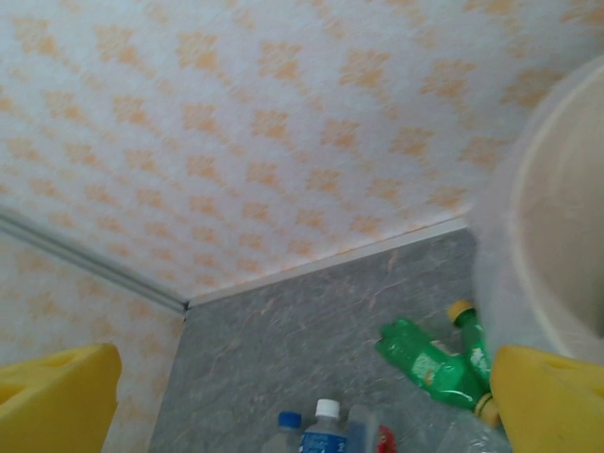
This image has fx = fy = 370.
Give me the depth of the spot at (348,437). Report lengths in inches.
Close to 17.4 inches.

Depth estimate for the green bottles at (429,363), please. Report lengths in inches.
Estimated at 16.5 inches.

